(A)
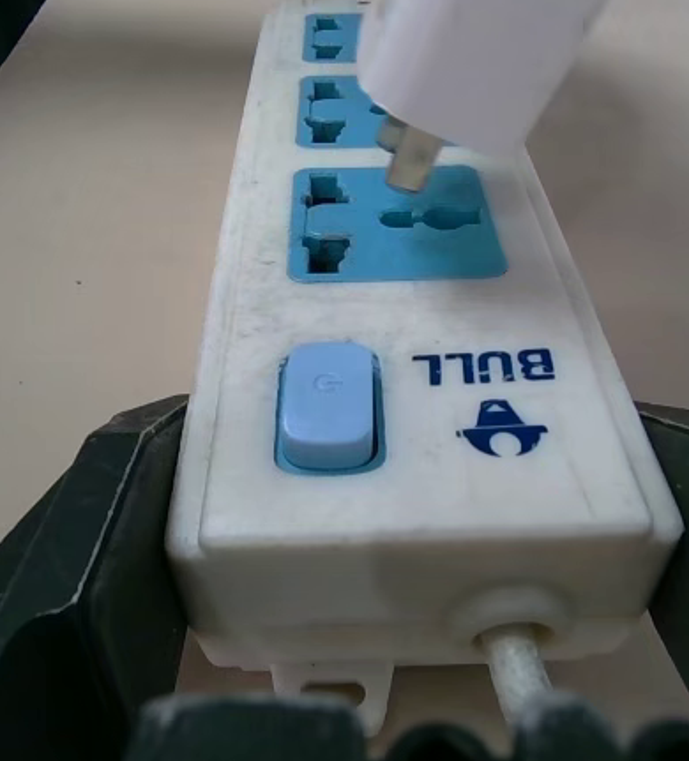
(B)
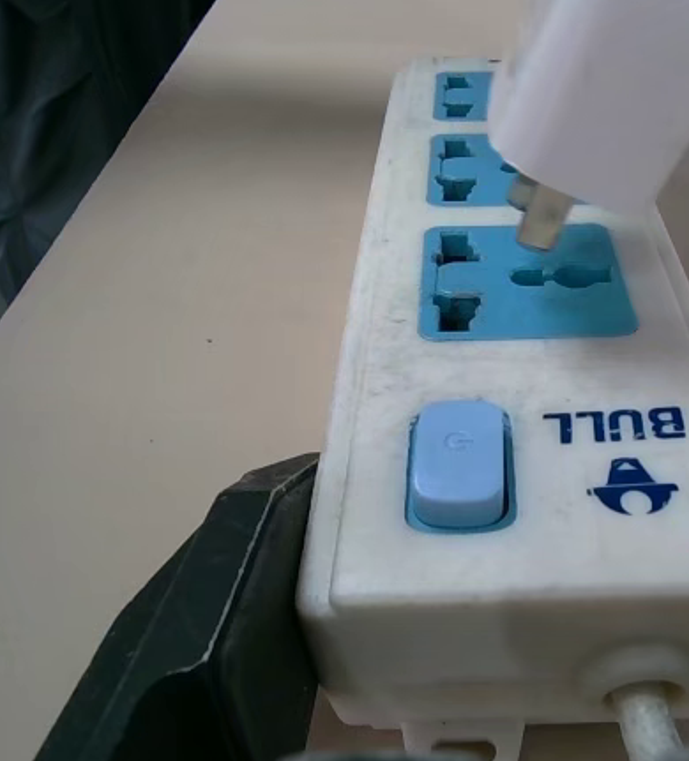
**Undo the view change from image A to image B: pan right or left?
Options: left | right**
right

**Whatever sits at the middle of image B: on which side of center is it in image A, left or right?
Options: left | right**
left

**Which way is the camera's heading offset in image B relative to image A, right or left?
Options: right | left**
left

